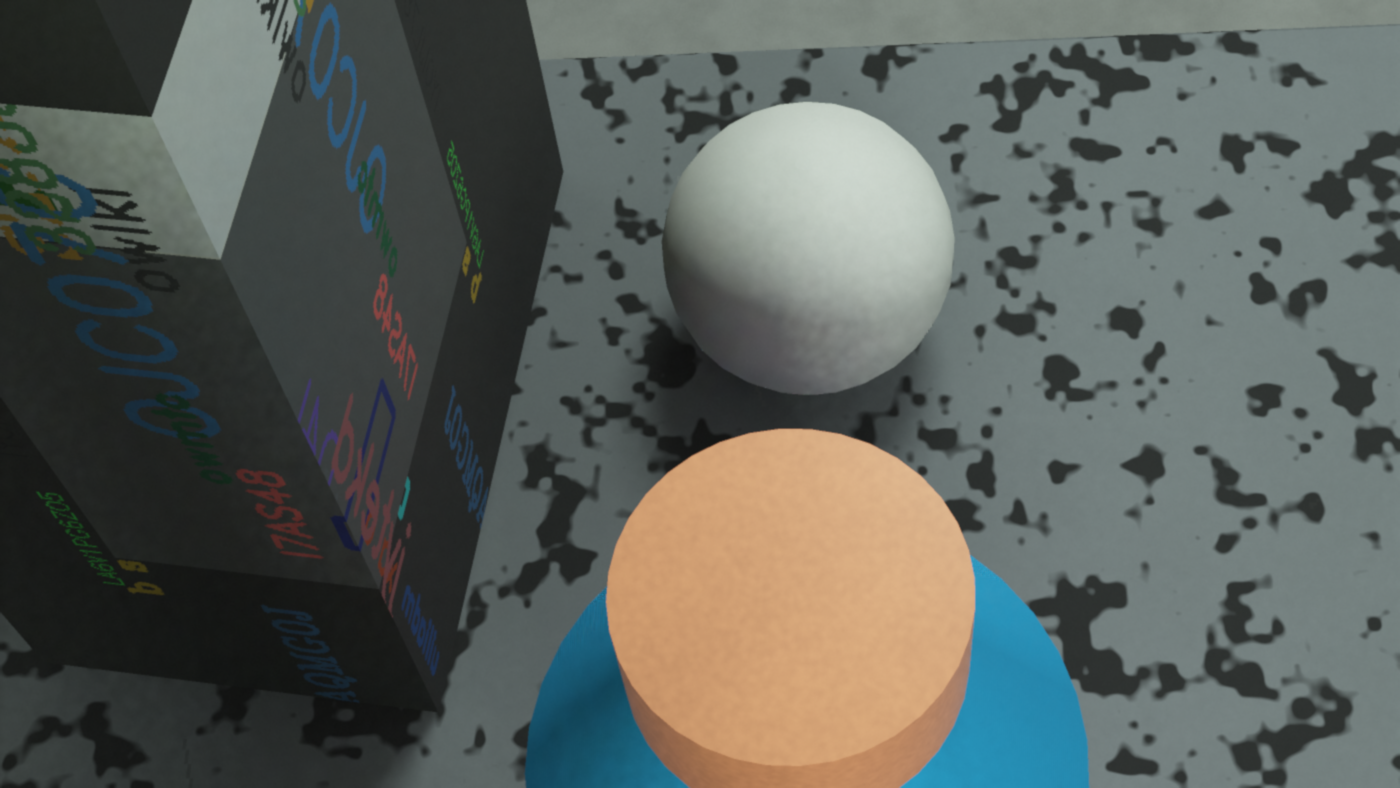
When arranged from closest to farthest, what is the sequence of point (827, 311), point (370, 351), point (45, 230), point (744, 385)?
point (45, 230)
point (370, 351)
point (827, 311)
point (744, 385)

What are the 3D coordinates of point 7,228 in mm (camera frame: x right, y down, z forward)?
(-67, -16, 208)

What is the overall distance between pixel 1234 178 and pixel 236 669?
0.172 m

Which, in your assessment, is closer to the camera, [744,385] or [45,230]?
[45,230]

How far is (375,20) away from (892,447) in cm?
11.4

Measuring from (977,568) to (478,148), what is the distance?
0.376ft

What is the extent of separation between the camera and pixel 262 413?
234 mm

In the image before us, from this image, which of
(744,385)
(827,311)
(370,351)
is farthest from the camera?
(744,385)

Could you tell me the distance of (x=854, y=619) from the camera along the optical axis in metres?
0.175

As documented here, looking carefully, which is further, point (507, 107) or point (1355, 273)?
point (1355, 273)

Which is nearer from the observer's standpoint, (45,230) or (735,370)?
(45,230)

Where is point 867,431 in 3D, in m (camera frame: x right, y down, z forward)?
(0.025, 0.006, 0.327)

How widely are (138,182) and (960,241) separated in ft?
0.566

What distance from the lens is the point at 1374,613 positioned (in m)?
0.307

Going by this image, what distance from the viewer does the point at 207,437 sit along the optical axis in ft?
0.794

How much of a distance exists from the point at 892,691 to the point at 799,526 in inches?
0.64

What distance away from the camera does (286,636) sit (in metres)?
0.292

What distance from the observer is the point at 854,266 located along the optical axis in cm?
29.8

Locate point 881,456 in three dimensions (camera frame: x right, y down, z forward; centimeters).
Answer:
(1.5, 0.5, 18.2)

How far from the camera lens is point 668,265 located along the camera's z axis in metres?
0.313

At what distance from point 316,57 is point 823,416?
0.404 ft

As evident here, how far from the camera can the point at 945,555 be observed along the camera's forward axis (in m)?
0.177

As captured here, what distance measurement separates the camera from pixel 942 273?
31.0cm
